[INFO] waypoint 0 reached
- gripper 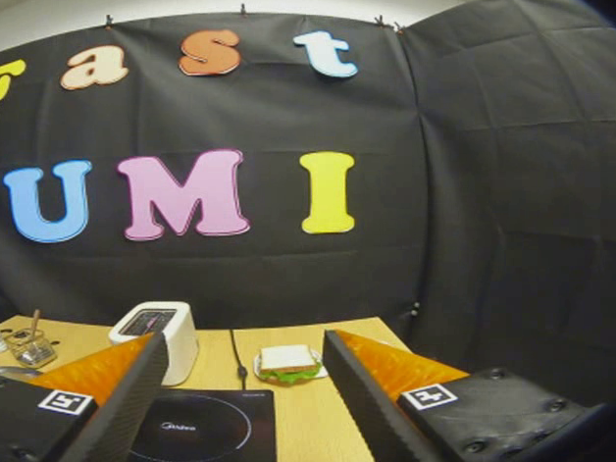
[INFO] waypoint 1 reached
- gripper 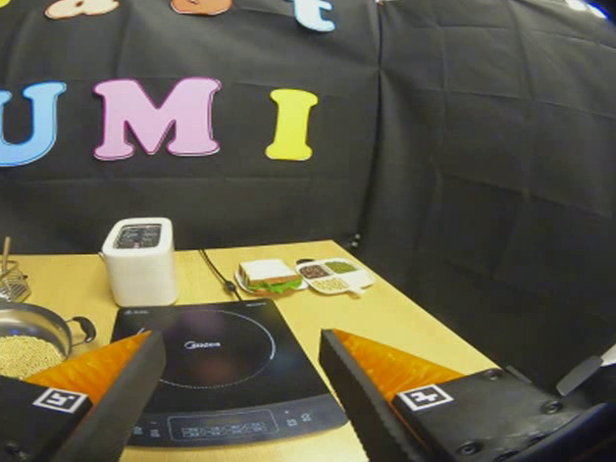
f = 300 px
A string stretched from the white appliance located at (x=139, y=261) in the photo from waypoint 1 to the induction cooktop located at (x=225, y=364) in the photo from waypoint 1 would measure 0.240 m.
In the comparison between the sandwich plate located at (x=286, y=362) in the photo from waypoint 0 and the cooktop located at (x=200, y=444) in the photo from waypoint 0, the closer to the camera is the cooktop.
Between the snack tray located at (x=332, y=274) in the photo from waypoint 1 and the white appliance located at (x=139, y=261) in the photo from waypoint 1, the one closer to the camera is the white appliance.
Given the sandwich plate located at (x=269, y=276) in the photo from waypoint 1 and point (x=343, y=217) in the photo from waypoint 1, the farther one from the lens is point (x=343, y=217) in the photo from waypoint 1.
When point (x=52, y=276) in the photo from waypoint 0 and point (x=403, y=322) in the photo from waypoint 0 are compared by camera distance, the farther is point (x=403, y=322) in the photo from waypoint 0.
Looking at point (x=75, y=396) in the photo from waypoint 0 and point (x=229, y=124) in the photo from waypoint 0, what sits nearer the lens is point (x=75, y=396) in the photo from waypoint 0.
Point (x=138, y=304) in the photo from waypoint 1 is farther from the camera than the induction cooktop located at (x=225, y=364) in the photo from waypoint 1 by 0.112 m.
